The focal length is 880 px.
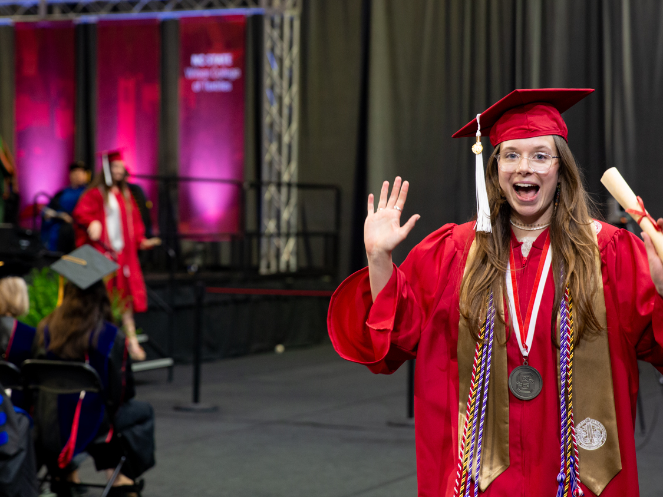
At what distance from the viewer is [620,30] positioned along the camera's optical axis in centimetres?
900

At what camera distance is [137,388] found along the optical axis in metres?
7.16

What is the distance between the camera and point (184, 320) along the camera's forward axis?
8643mm

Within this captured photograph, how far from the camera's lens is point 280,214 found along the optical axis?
34.9ft

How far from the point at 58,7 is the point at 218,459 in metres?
9.48

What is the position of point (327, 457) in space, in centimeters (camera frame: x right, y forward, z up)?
(-2, 497, -119)

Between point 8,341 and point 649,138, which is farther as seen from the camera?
point 649,138

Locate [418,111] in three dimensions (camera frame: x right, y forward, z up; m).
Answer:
(1.06, 10.71, 1.67)

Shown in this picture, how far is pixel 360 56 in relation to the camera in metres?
11.2

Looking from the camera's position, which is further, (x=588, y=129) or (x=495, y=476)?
(x=588, y=129)

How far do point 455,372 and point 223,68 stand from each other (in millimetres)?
10231

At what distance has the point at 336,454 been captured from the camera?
504 centimetres

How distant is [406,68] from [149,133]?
3819 mm

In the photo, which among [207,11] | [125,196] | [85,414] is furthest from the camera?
[207,11]

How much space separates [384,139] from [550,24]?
8.69 ft

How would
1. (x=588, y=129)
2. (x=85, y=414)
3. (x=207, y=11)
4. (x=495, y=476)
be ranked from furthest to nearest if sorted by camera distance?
(x=207, y=11)
(x=588, y=129)
(x=85, y=414)
(x=495, y=476)

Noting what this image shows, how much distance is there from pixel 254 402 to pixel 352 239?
4.87 m

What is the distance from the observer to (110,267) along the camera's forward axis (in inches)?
167

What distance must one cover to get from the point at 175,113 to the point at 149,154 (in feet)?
2.24

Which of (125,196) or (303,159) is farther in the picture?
(303,159)

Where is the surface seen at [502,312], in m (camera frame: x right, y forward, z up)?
(0.35, 1.81, -0.13)

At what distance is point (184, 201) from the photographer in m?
11.7

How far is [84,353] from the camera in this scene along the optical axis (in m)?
3.88
